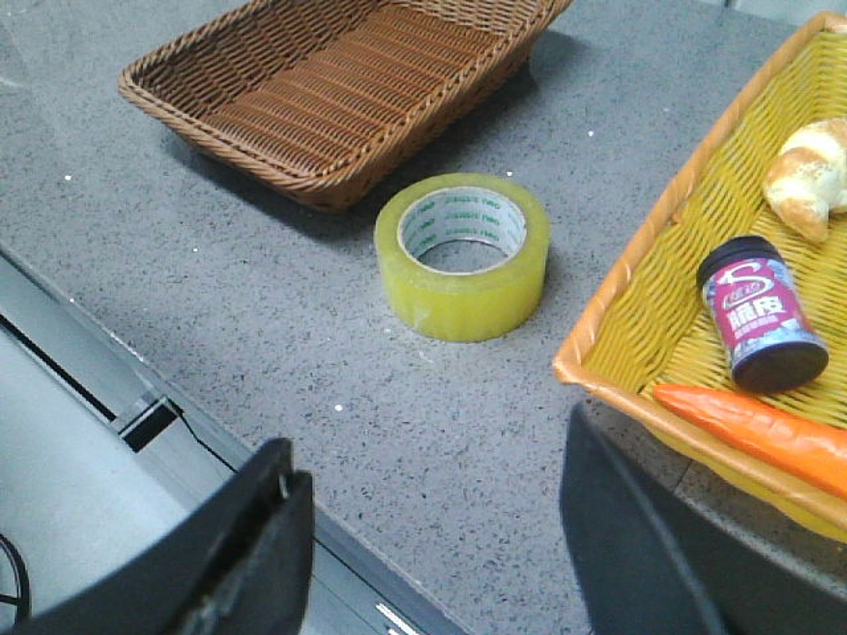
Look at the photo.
The Euclidean distance from the gripper fingertips to the yellow wicker basket at column 642, row 334 is 27.6 cm.
The gap between the jaw tips and the tape is about 27.5 cm.
To bring the tool in line with the bread roll, nudge it right.
Looking through the camera, the bread roll is about 42.0 cm away.
